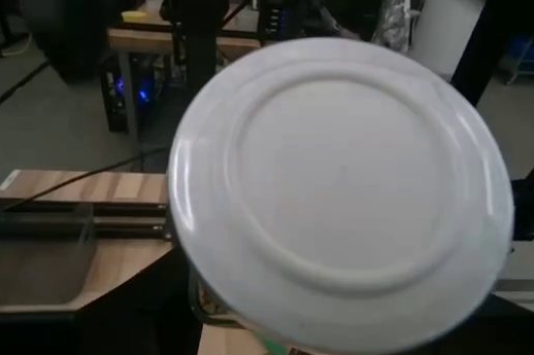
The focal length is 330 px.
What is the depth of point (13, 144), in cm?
241.9
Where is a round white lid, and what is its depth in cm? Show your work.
Location: (341, 190)
Opposite edges: (167, 171), (512, 223)
Apparent size = √((512 - 167)² + (223 - 171)²) = 349 px
Real size ≈ 4.4 cm
Depth = focal length × real size / apparent size = 330 × 4.4 / 349 = 4.2 cm
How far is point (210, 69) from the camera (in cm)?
42.8
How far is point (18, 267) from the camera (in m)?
0.51
